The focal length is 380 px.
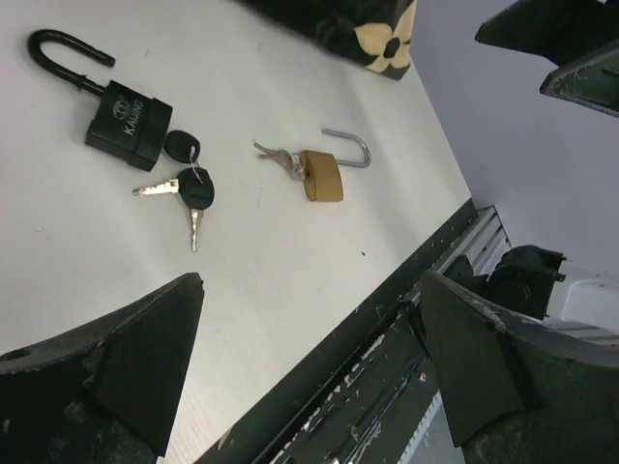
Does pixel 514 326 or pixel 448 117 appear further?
pixel 448 117

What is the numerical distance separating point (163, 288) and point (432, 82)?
74.7 centimetres

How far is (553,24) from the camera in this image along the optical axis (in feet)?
1.022

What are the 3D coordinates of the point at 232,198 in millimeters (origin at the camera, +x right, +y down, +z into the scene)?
(-76, -30, 345)

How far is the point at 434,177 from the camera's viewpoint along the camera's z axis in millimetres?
623

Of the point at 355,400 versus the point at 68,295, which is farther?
the point at 355,400

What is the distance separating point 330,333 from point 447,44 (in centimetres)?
59.7

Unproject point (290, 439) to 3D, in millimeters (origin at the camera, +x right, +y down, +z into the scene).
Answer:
(-21, 178, 321)

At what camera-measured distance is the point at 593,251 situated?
68.0cm

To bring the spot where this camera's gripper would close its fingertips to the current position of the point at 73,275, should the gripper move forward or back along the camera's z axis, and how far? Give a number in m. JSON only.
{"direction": "forward", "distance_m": 0.096}

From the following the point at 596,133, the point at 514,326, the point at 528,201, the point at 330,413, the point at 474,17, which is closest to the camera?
the point at 514,326

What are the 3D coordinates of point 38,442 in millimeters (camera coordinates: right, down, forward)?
(-47, 35, 63)

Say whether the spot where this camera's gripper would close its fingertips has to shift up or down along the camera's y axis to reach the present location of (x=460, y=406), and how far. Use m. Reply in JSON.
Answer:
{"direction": "down", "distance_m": 0.031}

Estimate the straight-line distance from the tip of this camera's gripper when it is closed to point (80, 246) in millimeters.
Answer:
187

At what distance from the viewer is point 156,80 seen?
0.322 meters

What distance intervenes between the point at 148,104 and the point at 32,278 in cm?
14.5

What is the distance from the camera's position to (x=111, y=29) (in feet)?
1.002

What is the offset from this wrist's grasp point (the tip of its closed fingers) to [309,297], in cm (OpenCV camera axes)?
(-0.3, 4.7, 22.9)

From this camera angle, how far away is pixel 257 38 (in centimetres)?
42.1

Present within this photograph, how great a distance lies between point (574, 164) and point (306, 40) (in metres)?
0.507

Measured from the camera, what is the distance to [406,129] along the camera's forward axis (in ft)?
1.972

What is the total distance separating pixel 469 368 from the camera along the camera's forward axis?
100 mm

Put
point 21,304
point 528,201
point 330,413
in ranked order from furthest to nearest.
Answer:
point 528,201 > point 330,413 > point 21,304

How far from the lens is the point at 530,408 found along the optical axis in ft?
0.237

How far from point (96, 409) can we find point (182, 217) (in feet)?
0.800

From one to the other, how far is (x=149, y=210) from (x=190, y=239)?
1.51 inches

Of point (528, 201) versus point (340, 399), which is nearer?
point (340, 399)
